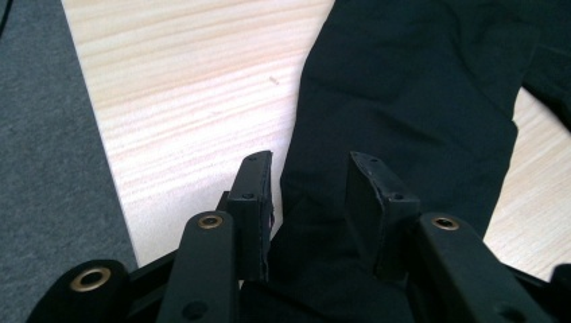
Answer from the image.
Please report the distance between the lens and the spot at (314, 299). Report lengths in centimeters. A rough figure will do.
12 cm
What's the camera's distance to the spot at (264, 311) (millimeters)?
113 mm
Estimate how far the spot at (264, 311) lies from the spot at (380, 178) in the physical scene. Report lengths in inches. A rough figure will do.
3 in
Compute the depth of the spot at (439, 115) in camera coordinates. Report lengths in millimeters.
158 mm
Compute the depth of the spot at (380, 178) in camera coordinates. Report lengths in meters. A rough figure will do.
0.08 m
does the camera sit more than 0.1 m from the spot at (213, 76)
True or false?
true
